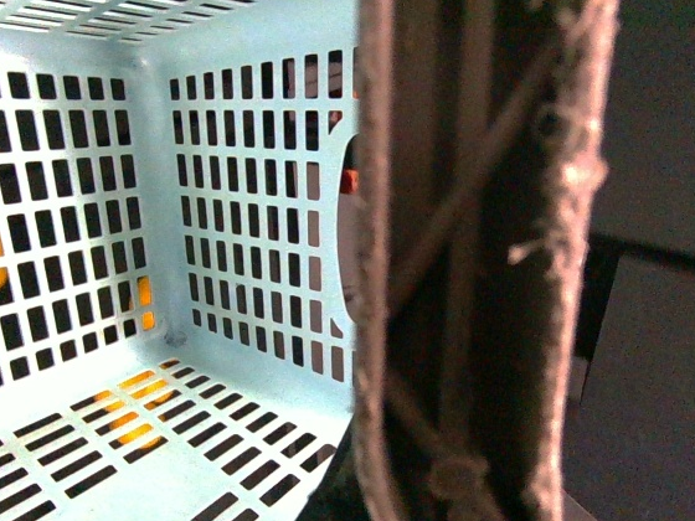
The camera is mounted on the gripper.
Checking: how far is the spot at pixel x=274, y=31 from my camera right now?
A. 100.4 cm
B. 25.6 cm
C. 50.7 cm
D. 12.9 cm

B

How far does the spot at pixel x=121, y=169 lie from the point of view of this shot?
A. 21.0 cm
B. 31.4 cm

B

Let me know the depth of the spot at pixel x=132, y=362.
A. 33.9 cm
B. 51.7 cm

A

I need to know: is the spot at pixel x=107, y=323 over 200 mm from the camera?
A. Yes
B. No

A

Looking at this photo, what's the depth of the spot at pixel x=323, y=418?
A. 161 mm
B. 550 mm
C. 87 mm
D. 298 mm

D

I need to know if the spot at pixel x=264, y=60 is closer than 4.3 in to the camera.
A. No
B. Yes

A

